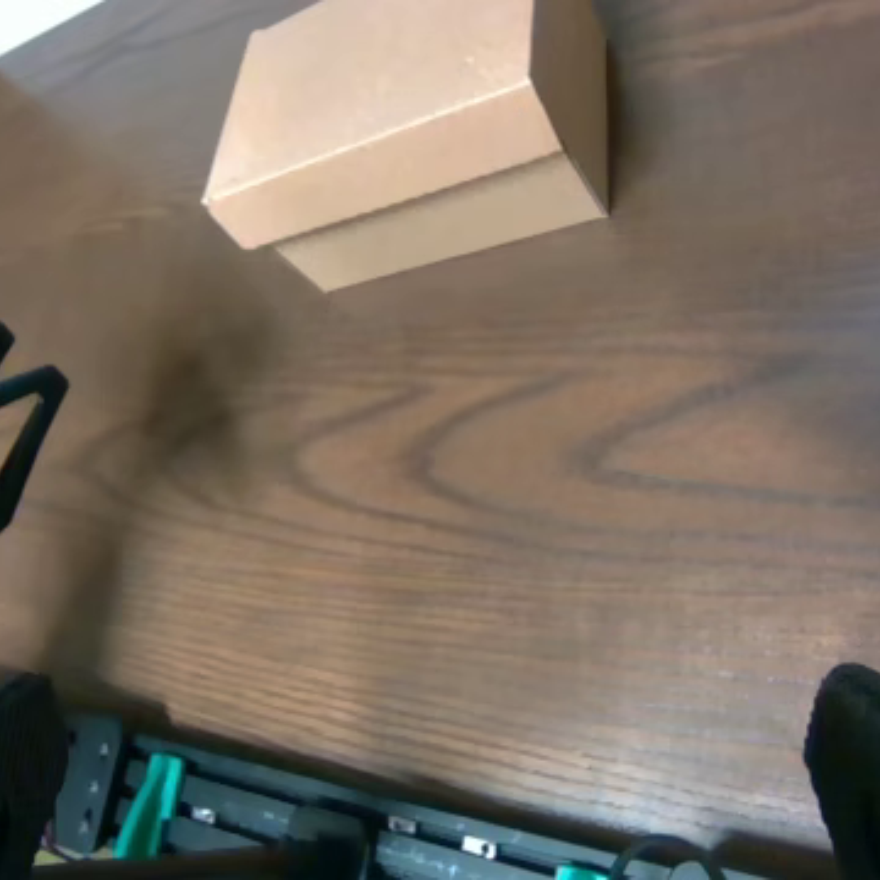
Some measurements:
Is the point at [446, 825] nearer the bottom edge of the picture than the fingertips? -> Yes.
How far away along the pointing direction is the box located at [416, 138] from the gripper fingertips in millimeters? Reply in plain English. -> Approximately 322 mm.
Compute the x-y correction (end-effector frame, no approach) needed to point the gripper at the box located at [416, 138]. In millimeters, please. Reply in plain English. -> The offset is 8 mm to the left and 44 mm up.
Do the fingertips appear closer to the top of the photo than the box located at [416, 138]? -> No.
